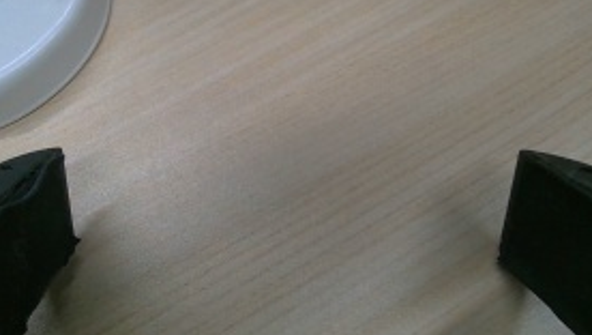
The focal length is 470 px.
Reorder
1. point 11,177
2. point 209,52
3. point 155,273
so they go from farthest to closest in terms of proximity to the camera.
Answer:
point 209,52 → point 155,273 → point 11,177

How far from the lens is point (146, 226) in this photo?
0.326ft

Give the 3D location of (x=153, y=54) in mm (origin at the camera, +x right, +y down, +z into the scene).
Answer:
(-37, -29, 117)

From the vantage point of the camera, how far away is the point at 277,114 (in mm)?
114

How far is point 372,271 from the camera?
0.101m

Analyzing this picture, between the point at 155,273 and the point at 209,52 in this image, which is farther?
the point at 209,52

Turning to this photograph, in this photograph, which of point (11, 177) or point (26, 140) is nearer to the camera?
point (11, 177)

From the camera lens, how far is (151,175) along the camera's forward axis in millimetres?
104

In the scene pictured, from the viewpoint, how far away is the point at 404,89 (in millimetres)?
120

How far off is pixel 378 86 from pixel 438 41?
2.3 cm

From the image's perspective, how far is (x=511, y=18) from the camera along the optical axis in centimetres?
13.3

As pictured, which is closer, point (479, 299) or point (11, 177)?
point (11, 177)

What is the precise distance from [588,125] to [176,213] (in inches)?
3.99

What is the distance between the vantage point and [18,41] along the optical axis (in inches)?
3.92

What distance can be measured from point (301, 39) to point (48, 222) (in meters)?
0.078

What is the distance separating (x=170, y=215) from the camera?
3.97 inches

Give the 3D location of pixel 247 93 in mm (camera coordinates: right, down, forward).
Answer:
(-12, -19, 115)

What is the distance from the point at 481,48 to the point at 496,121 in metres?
0.022

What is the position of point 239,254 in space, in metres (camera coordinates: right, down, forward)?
(-0.012, 0.018, 0.099)

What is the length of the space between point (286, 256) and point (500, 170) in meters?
0.054

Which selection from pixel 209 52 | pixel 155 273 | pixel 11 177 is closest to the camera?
pixel 11 177

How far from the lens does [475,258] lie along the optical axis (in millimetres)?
105

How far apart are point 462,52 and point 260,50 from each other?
0.174 feet
